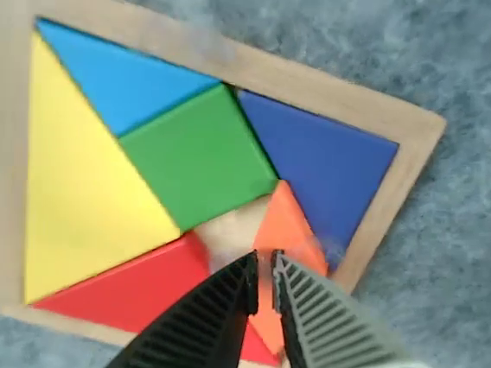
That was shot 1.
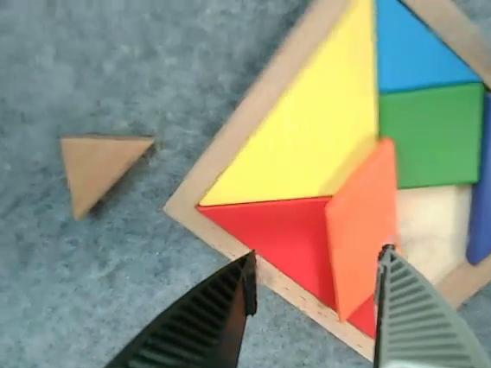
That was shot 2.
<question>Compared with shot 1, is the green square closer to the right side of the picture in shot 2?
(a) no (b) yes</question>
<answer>(b)</answer>
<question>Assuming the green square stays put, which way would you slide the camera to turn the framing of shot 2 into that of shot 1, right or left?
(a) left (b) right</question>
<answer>(b)</answer>
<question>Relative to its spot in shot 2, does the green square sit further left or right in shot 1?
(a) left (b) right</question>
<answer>(a)</answer>
